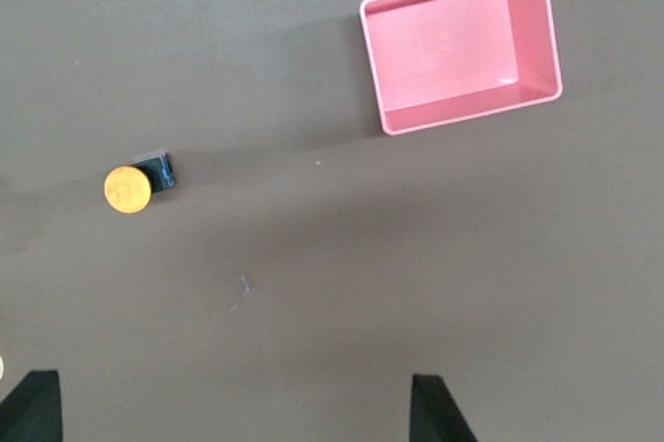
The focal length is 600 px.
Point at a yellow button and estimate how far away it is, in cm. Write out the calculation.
Pixel: (128, 187)
Opposite edges: (127, 167), (127, 213)
Size in pixels = 213 − 167 = 46 px
Actual size ≈ 3.7 cm
Distance from the camera = focal length × actual size / size in pixels = 600 × 3.7 / 46 = 48.3 cm
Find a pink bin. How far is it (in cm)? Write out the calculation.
Pixel: (459, 48)
Opposite edges: (371, 67), (552, 28)
Size in pixels = √((552 − 371)² + (67 − 28)²) = 185 px
Actual size ≈ 14.9 cm
Distance from the camera = focal length × actual size / size in pixels = 600 × 14.9 / 185 = 48.3 cm
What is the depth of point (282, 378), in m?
0.598
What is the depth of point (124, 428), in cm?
61.4
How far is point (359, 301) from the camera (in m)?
0.579
